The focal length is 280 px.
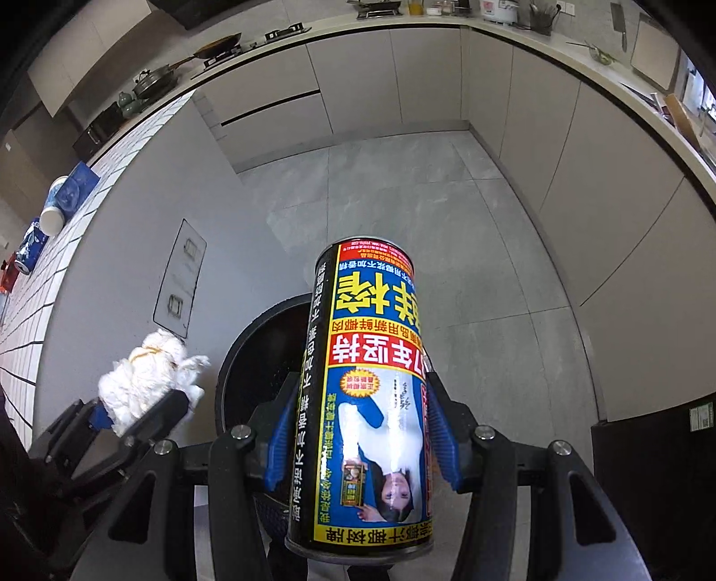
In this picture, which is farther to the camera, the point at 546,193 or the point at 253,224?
the point at 546,193

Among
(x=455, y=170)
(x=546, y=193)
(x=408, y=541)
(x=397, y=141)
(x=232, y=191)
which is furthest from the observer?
(x=397, y=141)

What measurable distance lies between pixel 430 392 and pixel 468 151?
1680mm

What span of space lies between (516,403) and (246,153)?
2.015 m

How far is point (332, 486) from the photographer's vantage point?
0.069 meters

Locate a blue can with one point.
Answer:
[29, 246]

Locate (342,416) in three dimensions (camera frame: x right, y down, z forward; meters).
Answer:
(-0.006, 0.034, 0.082)

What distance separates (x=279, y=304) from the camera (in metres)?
0.306

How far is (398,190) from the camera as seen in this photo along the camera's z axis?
1271 millimetres

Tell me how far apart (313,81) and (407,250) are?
3.634 ft

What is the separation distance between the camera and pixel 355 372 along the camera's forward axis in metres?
0.090

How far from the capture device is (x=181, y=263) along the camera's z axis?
373mm

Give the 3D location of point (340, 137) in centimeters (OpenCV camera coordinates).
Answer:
(-12.7, -108.2, 150.2)

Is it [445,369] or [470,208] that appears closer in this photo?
[445,369]

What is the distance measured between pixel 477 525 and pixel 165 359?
0.168 meters

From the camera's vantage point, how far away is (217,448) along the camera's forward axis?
0.211 ft

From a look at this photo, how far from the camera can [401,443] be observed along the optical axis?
0.258 feet

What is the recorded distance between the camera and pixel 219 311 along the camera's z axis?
47.0 centimetres

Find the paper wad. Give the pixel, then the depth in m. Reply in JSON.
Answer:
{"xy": [143, 380], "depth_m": 0.117}
